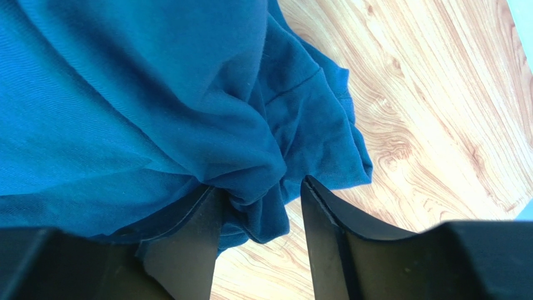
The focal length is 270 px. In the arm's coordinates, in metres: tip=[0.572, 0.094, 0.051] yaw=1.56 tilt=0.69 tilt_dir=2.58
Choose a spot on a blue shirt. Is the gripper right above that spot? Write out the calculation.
Blue shirt: at (125, 93)
Going straight down, the gripper lands at: (261, 179)
Offset right in the image: about -0.060 m
Offset up in the image: about 0.052 m
Image right, in the arm's axes = (cos(yaw), sin(yaw)) = (cos(1.56), sin(1.56)) = (0.011, 1.000)
Image up, in the arm's axes = (-sin(yaw), cos(yaw)) = (-1.000, 0.011)
Move = offset right * image right + offset up * image up = -0.060 * (0.011, 1.000) + 0.052 * (-1.000, 0.011) = (-0.053, -0.059) m
Target = tip + move = (0.572, 0.094) + (-0.053, -0.059) = (0.519, 0.035) m
Distance to move = sqrt((-0.053)^2 + (-0.059)^2) = 0.079 m
Lined up (within 0.02 m)? 0.079 >= 0.02, so no
